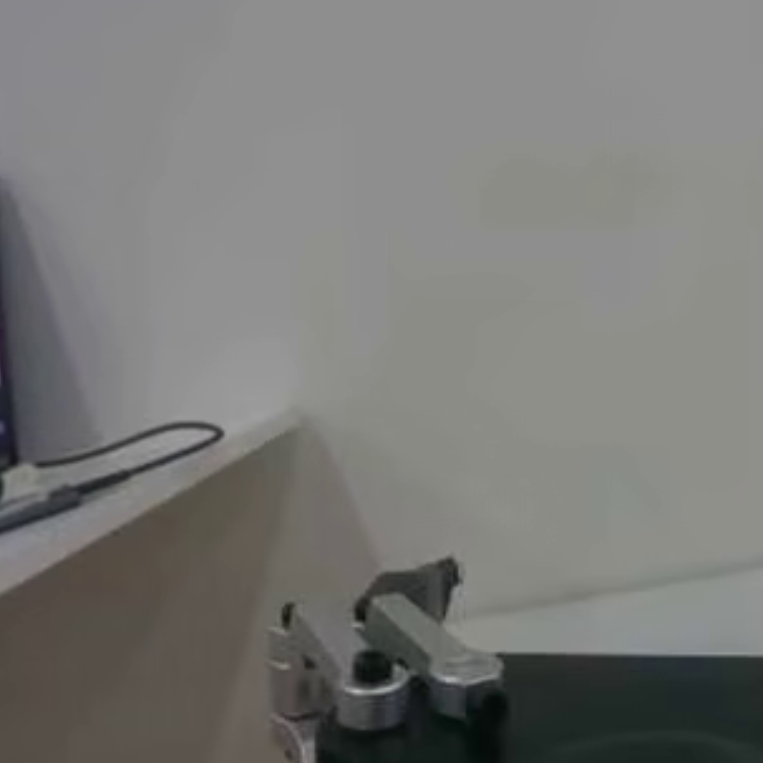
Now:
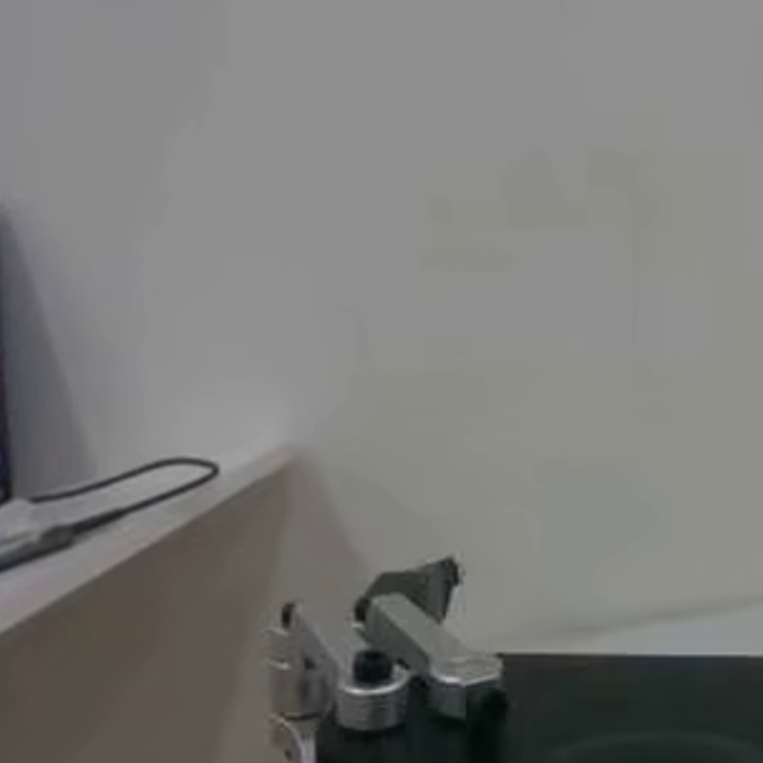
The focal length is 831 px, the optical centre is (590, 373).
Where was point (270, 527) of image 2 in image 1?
[275, 493]
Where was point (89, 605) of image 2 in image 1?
[97, 571]
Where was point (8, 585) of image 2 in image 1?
[18, 542]
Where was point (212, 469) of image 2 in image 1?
[217, 433]
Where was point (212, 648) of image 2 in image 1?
[220, 613]
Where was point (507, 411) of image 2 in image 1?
[509, 376]
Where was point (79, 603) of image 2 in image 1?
[87, 569]
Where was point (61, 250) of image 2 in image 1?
[62, 217]
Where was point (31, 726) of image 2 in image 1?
[42, 690]
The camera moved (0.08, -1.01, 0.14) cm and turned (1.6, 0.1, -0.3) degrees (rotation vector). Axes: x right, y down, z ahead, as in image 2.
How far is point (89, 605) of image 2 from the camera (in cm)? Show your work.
Match in image 1: (97, 571)
Lens distortion: small
Corrected for the turn = (97, 571) rotated by (-1.6, -0.1, 0.3) degrees = (90, 593)
Parallax in y = 593 - 605 = -12 px
Pixels from centre = 593 - 373 = 220 px
Depth = (focal length · move down - pixels from centre · move ahead) / parallax = (831 · (-1.01) - 220 · 0.14) / (-12) = (-839.31 - 30.8) / (-12) = -870.11 / (-12) = 72.5 cm
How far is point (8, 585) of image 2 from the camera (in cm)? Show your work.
Match in image 1: (18, 542)
Lens distortion: too large to triangulate
Depth ≈ 39.0 cm
